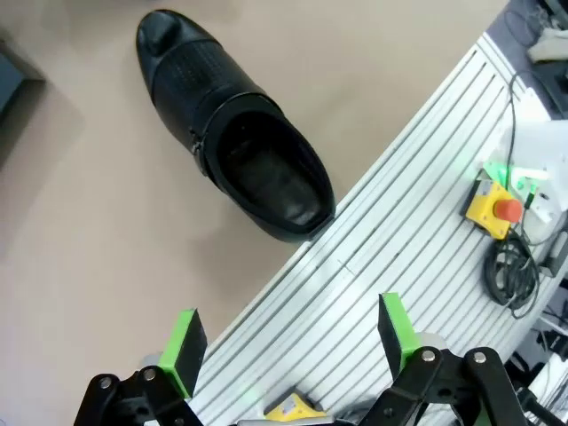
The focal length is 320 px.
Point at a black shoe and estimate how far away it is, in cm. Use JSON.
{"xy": [298, 193], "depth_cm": 25.6}
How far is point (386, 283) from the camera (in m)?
0.51
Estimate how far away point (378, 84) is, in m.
0.32
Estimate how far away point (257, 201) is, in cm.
25.8
